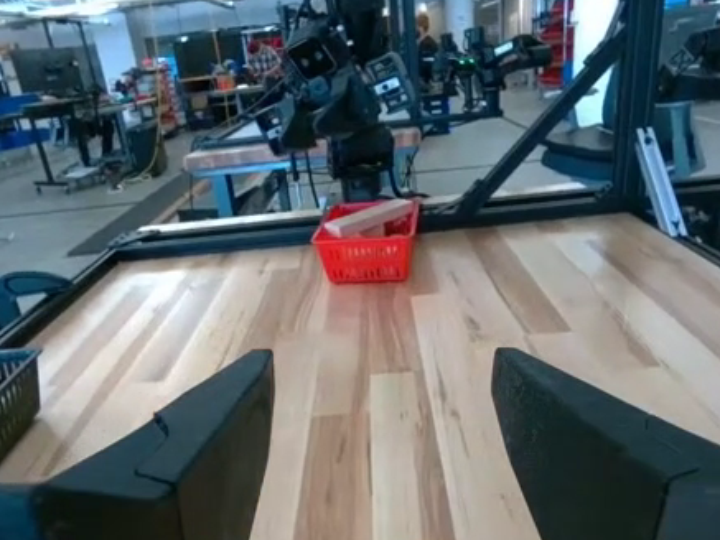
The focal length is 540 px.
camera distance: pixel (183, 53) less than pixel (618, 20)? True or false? false
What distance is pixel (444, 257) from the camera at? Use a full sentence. From the lens, pixel (444, 257) is about 670 millimeters away.
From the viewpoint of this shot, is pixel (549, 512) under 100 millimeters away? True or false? true
